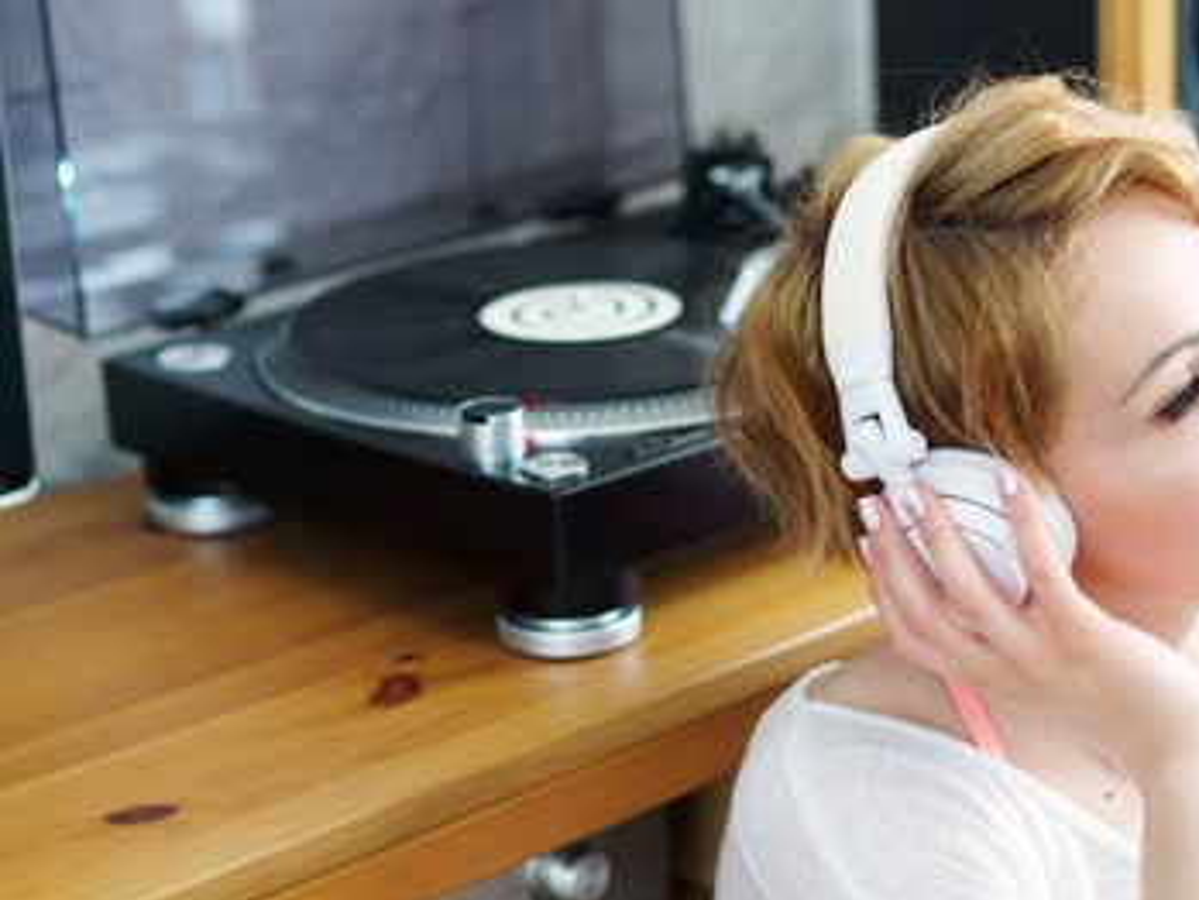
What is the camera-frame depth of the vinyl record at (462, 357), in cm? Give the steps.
Edges: (287, 344), (729, 288)
Actual size across the line of sight ~ 20.6 cm
Size in the image = sqrt((729 - 287)**2 + (344 - 288)**2) = 446 px
Focal length ~ 3870 px
Depth = focal length * actual size / size in the image = 3870 * 20.6 / 446 = 178.7 cm
